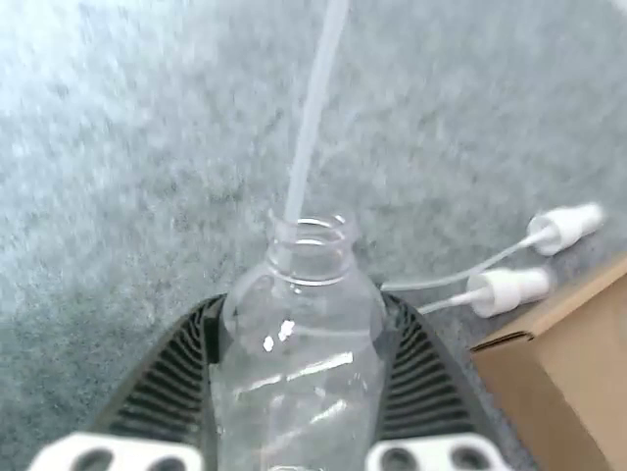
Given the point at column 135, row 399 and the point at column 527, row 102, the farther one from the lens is the point at column 527, row 102.
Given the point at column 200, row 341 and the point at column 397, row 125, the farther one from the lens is the point at column 397, row 125.
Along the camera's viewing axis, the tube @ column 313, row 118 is 26 centimeters out.
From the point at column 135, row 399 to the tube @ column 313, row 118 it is 21 centimeters.
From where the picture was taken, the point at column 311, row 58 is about 28 centimeters away.
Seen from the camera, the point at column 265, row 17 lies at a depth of 28 centimeters.
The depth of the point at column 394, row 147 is 26 centimeters.
